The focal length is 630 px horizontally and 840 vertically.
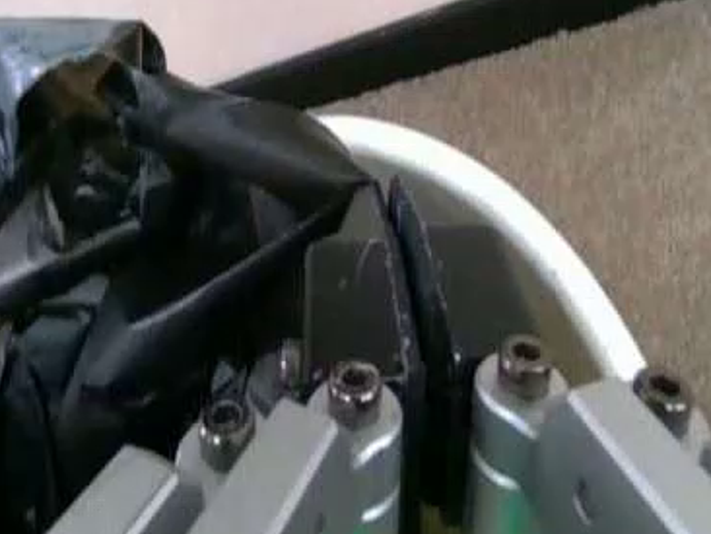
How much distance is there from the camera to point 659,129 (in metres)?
0.497

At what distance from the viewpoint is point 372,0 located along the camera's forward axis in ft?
1.805

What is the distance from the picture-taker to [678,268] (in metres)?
0.455

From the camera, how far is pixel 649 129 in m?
0.500

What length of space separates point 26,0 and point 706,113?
0.584m

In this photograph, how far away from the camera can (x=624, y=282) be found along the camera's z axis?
0.464 meters

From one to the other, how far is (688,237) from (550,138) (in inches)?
4.72

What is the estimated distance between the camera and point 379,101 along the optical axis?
604 millimetres

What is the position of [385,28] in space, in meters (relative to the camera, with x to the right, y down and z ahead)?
(0.027, -0.165, 0.570)

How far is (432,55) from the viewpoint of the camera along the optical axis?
0.582 metres

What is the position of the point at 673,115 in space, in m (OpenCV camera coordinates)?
(0.246, -0.089, 0.497)

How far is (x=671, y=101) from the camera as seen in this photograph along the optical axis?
1.648 ft

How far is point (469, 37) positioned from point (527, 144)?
0.095m

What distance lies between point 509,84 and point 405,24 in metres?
0.102

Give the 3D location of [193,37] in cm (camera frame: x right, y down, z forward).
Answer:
(-15.5, -16.4, 58.2)

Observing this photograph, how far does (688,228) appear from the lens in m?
0.462
